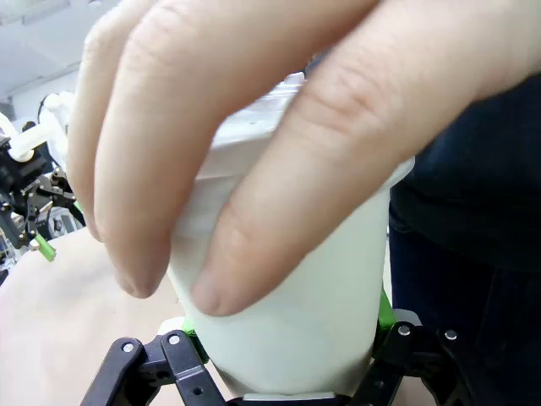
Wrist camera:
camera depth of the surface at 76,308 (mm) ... 379
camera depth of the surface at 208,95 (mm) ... 50
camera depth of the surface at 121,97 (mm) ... 51
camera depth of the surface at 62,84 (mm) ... 4784
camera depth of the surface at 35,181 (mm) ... 347
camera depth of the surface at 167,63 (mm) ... 47
